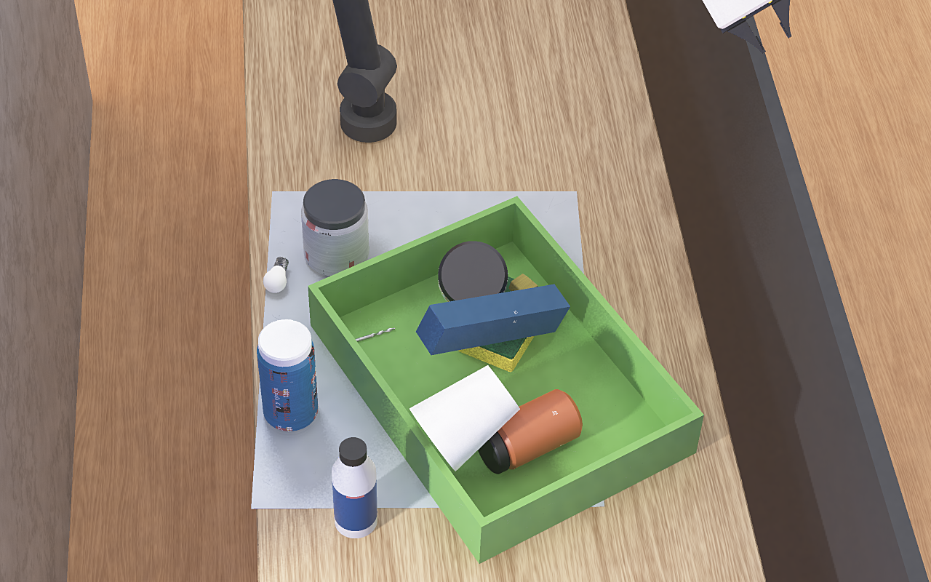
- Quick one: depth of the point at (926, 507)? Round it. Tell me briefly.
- Looks like 3.1 meters.
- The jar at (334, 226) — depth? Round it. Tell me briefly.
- About 2.2 meters from the camera.
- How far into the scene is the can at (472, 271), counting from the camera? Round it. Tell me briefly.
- Roughly 2.1 meters from the viewpoint.
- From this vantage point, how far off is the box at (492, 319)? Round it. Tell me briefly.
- The depth is 2.1 meters.
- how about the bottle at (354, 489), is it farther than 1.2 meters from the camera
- Yes
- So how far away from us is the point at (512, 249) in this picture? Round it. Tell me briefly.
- About 2.3 meters.
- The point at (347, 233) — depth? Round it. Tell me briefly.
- Approximately 2.2 meters.
